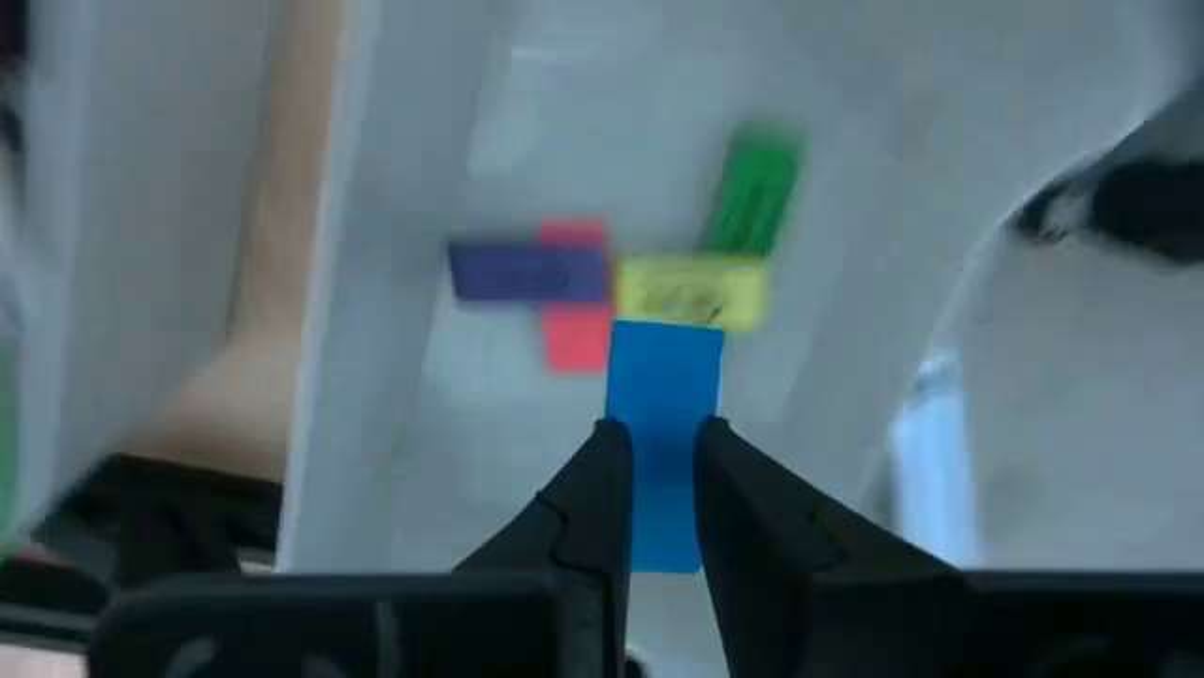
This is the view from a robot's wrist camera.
max dimension of the small blue eraser @ (503, 272)	4.9cm
the red eraser @ (574, 322) depth value	20.1cm
the small blue eraser @ (503, 272) est. width	1.8cm
